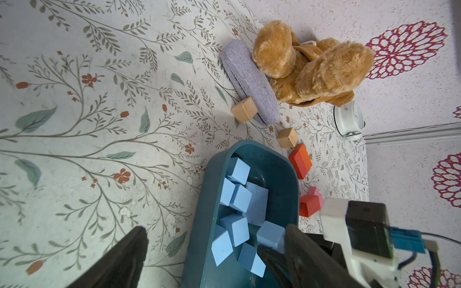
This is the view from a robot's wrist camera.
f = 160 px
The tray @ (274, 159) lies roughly 0.198 m from the fingertips.
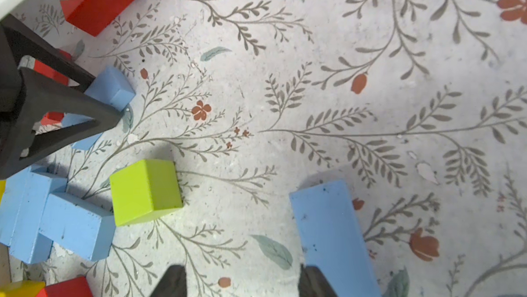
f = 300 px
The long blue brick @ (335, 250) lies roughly 0.065 m from the fingertips.
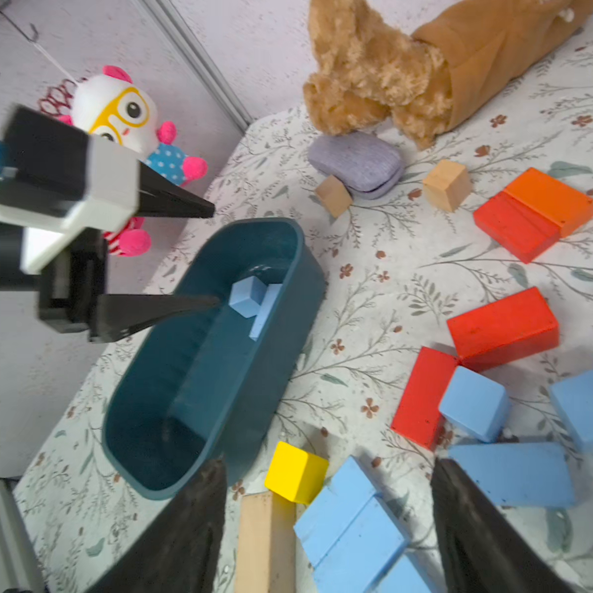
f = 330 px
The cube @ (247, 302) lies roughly 0.280 m from the fingertips.
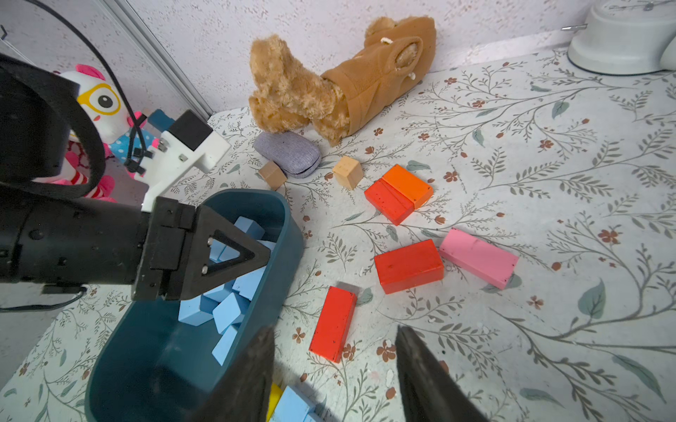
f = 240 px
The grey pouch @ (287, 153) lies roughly 0.314 m from the fingertips.
